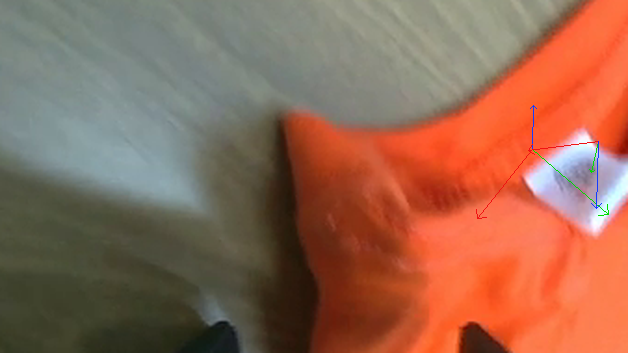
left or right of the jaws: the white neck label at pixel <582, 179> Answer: right
